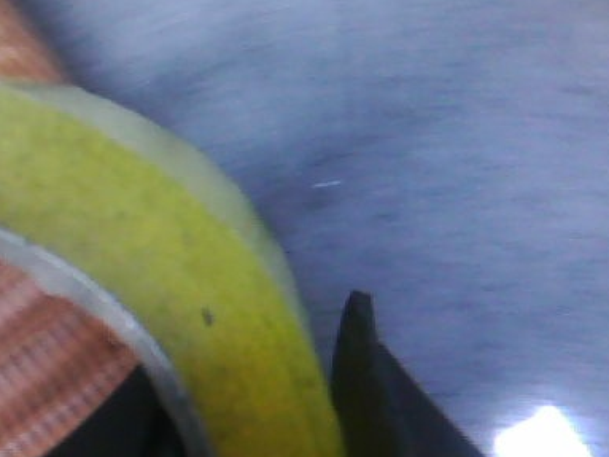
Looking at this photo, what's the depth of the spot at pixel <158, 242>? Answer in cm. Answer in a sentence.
I'd estimate 8.8 centimeters.

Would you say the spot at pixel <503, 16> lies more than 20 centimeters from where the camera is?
yes

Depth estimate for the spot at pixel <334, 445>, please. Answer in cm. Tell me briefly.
Approximately 9.6 centimeters.

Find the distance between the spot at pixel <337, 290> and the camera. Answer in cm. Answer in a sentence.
The depth is 27.3 centimeters.

